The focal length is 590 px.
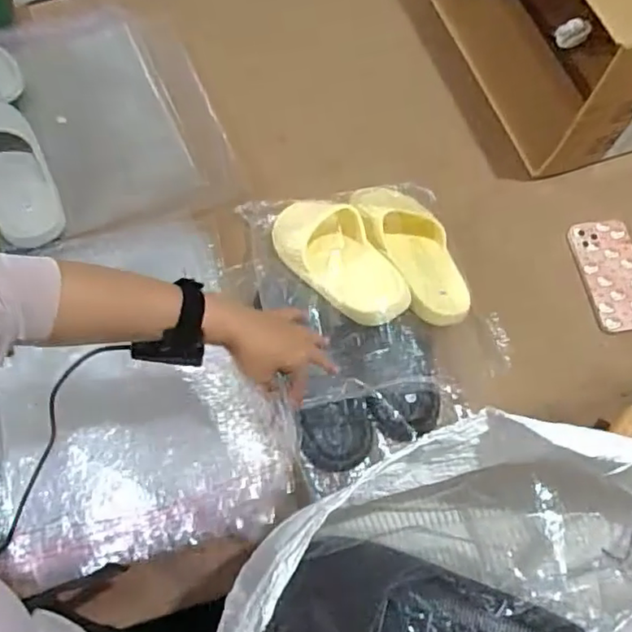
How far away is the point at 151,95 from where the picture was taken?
880 millimetres

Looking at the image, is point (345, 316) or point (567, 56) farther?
point (567, 56)

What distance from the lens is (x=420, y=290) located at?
718 mm

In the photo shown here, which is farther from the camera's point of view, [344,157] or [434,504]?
[344,157]

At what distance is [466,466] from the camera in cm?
43.5

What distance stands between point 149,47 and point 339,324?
0.533m

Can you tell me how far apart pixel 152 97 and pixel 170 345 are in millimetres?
514

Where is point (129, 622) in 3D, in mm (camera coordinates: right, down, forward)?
(-205, 338, 619)

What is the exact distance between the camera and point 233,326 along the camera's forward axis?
0.536 meters

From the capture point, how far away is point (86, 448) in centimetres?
66.7

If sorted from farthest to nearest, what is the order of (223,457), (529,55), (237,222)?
(529,55) > (237,222) > (223,457)

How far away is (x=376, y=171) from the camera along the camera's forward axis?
0.883m

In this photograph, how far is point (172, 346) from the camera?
1.688 ft

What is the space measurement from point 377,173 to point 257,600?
67.4 centimetres

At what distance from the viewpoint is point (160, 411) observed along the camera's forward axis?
0.701 meters

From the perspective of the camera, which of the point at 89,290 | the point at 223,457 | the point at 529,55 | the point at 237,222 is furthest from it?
the point at 529,55

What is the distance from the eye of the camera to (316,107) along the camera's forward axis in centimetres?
84.7

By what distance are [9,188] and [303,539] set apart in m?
0.671

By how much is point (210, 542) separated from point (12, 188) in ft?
1.756

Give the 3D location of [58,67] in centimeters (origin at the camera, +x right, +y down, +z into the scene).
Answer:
(-38.2, -36.4, 89.0)

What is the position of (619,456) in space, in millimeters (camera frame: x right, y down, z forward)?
(199, 94, 382)

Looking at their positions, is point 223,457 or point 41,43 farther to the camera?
point 41,43

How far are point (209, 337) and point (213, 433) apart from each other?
0.187m
